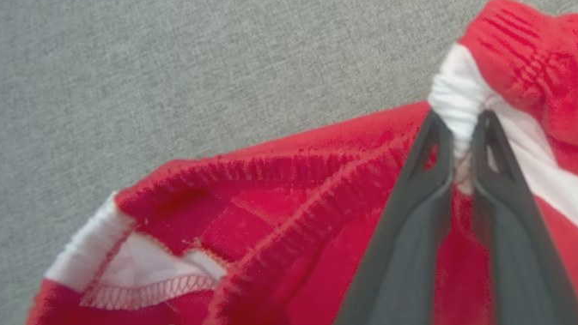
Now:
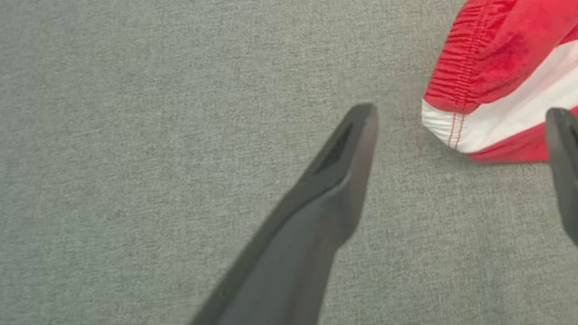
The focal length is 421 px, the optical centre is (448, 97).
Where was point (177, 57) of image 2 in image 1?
out of view
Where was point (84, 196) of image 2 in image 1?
out of view
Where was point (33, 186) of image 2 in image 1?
out of view
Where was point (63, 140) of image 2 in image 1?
out of view
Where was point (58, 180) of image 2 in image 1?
out of view
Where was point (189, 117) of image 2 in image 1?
out of view
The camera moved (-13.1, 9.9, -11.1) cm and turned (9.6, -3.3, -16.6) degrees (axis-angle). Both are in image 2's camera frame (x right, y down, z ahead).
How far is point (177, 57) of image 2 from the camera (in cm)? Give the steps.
In image 1: out of view, so can't triangulate
Depth by eye ≈ 24.4 cm
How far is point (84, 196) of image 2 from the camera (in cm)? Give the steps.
In image 1: out of view, so can't triangulate
Depth by eye ≈ 21.0 cm
